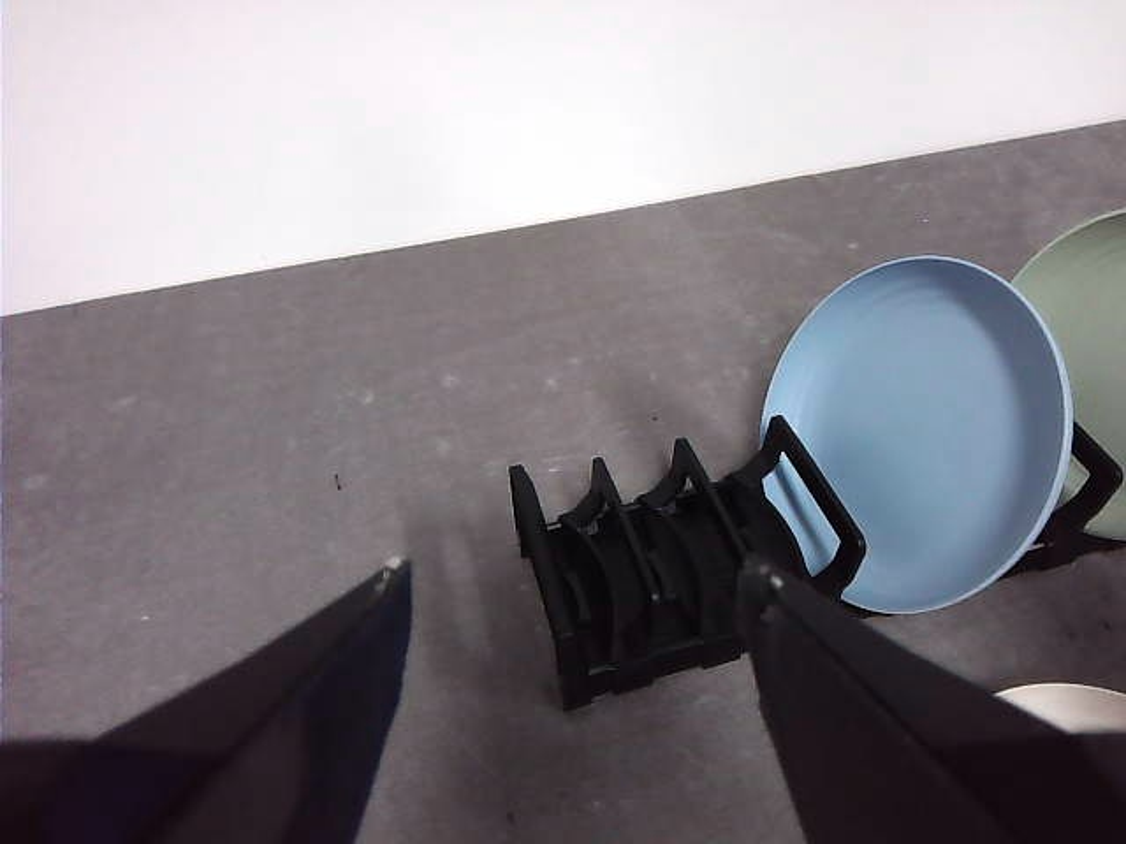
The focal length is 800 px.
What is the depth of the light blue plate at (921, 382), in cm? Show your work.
True span ~ 19.4 cm
Edges: (855, 276), (1000, 575)
Apparent span = sqrt((1000 - 855)**2 + (575 - 276)**2) = 332 px
Distance = focal length * true span / apparent span = 800 * 19.4 / 332 = 46.7 cm
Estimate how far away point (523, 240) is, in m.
0.800
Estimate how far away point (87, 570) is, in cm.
52.8
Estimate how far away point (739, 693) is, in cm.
45.5
